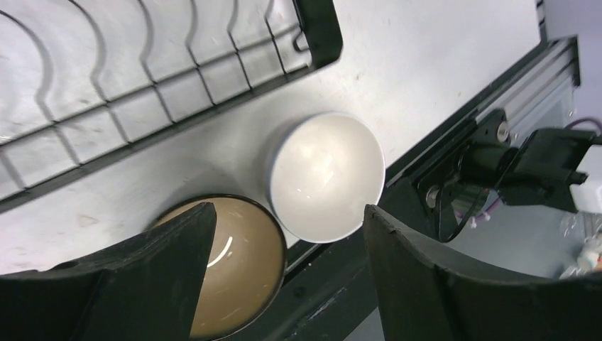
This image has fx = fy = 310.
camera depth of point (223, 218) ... 269 mm
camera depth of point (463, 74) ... 412 mm
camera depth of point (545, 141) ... 337 mm
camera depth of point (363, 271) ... 400 mm
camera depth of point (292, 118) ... 312 mm
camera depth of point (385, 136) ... 372 mm
